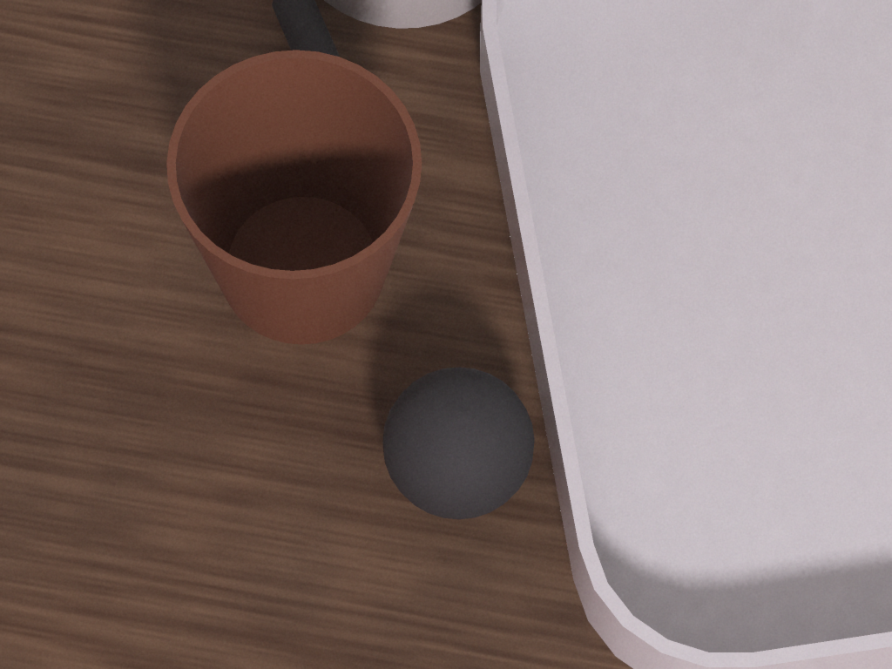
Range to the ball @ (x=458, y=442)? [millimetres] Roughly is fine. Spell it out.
nine hundred sixty-four millimetres
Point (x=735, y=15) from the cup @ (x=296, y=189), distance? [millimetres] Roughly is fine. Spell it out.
one hundred eighty millimetres
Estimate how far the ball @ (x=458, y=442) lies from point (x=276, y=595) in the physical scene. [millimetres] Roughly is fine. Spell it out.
eighty-eight millimetres
